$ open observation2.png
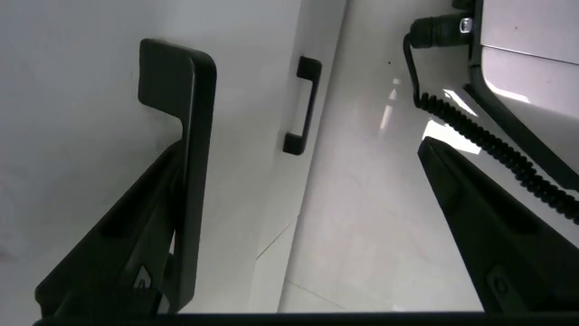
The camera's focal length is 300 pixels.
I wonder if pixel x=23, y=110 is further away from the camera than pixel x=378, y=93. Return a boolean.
False
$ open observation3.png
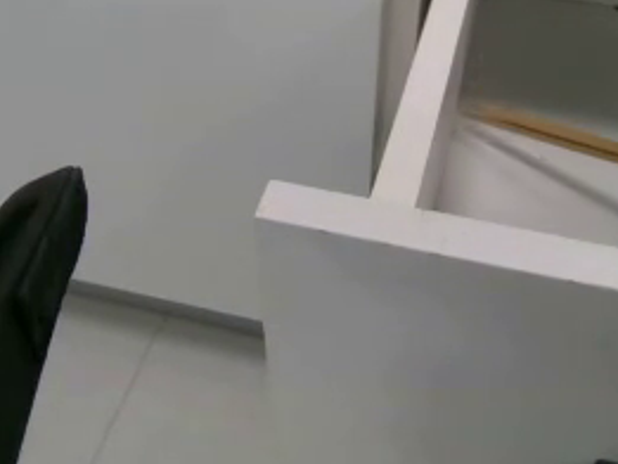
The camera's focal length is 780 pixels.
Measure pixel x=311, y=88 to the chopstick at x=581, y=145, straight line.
About 0.180 meters
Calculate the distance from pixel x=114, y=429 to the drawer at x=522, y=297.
About 0.615 meters
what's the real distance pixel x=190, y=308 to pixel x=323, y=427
About 0.516 meters
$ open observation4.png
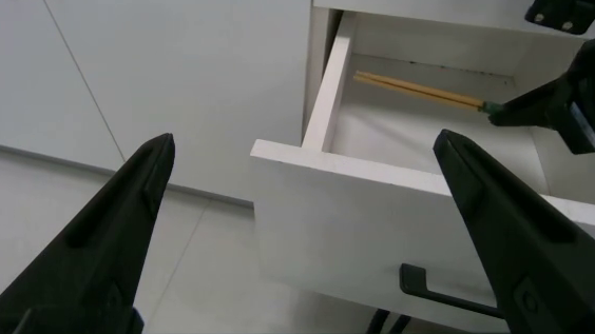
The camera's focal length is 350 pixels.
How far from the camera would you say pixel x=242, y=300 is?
About 0.697 meters
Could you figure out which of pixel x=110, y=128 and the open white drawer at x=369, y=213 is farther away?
Pixel x=110, y=128
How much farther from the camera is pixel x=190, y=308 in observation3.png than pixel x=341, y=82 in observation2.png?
0.344 meters
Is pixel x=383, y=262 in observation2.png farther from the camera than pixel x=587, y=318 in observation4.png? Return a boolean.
True
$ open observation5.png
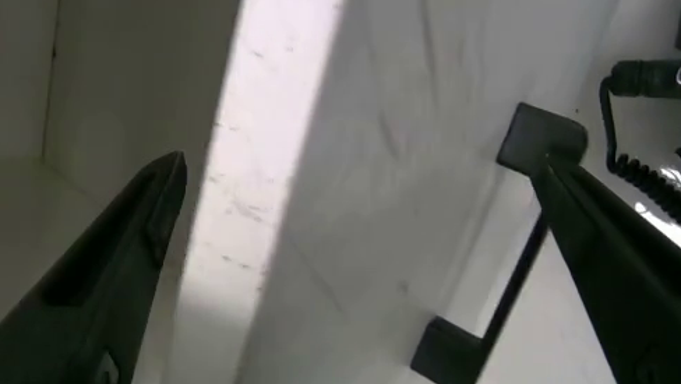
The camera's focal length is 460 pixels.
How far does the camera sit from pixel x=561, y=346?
About 0.544 meters
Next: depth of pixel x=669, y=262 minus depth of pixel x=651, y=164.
About -0.313 meters
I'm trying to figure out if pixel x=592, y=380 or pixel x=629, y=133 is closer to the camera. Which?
Pixel x=629, y=133
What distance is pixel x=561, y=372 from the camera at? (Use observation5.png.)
About 0.545 meters
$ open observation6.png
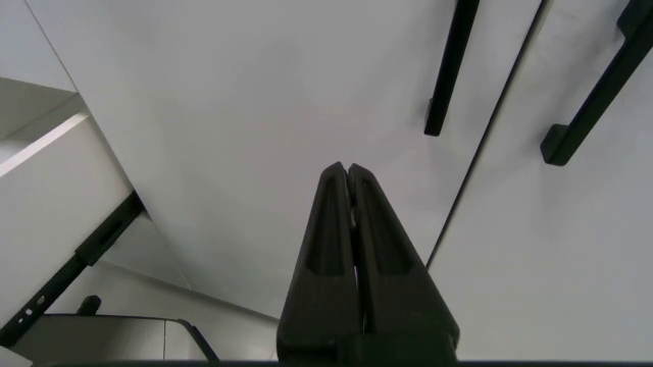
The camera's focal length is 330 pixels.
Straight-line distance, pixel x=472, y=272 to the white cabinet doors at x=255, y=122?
About 0.272 meters
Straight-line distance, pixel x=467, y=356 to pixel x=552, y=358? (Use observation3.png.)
About 0.029 meters
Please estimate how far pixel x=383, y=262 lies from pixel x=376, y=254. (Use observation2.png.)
About 0.019 meters
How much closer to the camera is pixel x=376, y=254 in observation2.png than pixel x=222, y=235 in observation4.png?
0.236 meters
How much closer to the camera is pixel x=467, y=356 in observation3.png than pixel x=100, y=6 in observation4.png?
0.172 meters
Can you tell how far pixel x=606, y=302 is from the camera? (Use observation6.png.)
About 0.322 meters
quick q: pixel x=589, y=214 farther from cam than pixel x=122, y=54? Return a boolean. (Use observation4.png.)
False
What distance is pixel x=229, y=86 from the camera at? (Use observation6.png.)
About 0.279 meters
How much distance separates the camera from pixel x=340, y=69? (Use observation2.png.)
About 0.480 meters
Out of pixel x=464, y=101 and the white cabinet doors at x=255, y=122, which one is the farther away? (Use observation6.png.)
The white cabinet doors at x=255, y=122
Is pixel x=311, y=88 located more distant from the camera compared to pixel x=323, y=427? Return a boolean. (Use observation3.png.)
True
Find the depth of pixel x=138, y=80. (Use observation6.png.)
About 0.305 meters
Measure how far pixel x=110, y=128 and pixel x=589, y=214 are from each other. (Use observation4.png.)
About 0.693 meters
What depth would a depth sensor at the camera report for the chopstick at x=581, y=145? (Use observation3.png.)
About 0.496 meters
